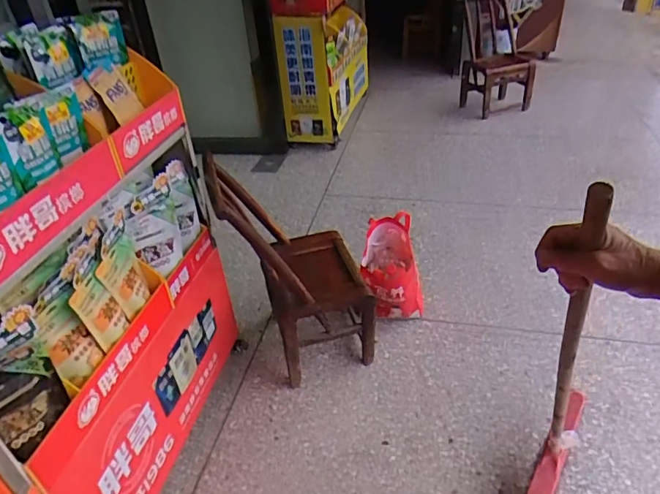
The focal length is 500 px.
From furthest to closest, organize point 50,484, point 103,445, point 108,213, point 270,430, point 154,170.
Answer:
point 270,430 > point 154,170 > point 108,213 > point 103,445 > point 50,484

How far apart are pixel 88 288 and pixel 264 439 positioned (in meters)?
0.702

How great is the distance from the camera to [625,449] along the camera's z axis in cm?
134.3

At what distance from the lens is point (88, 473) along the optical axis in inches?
39.34

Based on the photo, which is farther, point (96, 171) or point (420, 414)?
point (420, 414)

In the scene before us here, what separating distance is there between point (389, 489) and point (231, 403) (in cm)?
54.1

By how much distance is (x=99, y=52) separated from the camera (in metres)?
1.124

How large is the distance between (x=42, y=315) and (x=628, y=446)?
146.7 centimetres

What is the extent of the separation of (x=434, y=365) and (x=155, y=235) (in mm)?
951

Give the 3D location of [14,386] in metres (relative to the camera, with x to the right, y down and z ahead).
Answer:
(-0.532, 0.235, 0.844)

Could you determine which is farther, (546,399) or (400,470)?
(546,399)

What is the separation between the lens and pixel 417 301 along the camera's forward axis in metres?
1.822

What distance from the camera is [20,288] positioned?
91.1 cm

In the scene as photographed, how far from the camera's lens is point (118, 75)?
3.736 feet

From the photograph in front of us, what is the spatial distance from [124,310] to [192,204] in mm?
366

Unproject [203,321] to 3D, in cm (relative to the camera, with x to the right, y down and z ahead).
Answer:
(-36.5, 21.3, 143.9)

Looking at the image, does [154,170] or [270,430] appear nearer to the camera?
[154,170]

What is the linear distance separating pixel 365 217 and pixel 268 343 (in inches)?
36.79

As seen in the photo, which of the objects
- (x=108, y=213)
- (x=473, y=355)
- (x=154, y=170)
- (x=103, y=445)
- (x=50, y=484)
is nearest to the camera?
(x=50, y=484)

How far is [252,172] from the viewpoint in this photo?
112.20 inches

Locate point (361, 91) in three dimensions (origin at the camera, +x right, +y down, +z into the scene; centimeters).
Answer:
(16.1, -78.9, 254.1)

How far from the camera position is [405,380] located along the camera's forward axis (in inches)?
61.70

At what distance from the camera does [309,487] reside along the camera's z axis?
1310mm
